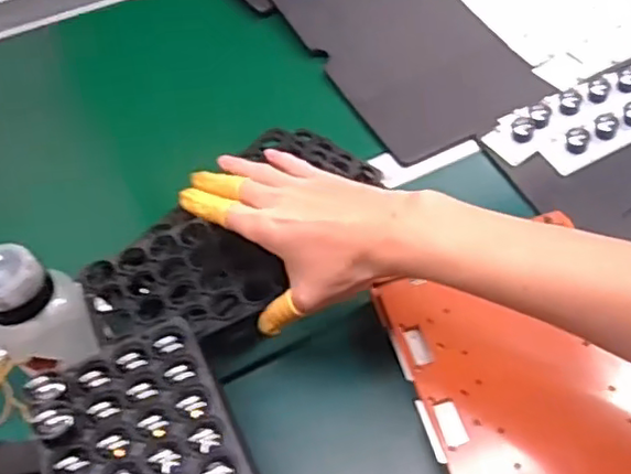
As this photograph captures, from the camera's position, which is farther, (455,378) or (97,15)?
(97,15)

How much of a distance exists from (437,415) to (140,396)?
0.185 meters

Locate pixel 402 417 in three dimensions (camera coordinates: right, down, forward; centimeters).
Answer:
(6.2, 12.5, 46.8)

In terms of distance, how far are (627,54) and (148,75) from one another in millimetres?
522

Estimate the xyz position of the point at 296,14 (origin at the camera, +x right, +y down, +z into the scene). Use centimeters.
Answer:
(-1.8, -26.2, 80.9)

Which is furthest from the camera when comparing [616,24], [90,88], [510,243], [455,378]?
[90,88]

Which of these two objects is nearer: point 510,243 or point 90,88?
point 510,243

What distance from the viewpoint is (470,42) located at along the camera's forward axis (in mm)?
722

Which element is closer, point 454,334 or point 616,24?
point 454,334

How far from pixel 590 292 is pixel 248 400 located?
0.267 metres

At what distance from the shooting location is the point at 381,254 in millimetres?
401

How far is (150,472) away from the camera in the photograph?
0.396 metres

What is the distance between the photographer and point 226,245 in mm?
516

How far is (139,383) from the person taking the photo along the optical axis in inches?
16.98

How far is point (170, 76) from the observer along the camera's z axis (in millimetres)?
784

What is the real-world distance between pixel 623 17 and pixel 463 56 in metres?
0.183

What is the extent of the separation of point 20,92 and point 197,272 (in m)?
0.412

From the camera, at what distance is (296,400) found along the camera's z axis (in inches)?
19.47

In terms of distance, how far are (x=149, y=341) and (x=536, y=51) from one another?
492 millimetres

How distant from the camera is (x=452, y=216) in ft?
1.283

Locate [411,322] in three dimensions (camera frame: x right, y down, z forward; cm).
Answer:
(7.1, 6.1, 48.2)

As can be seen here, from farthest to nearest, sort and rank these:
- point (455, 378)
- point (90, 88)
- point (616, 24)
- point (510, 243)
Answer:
1. point (90, 88)
2. point (616, 24)
3. point (455, 378)
4. point (510, 243)

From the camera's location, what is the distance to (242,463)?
390 millimetres
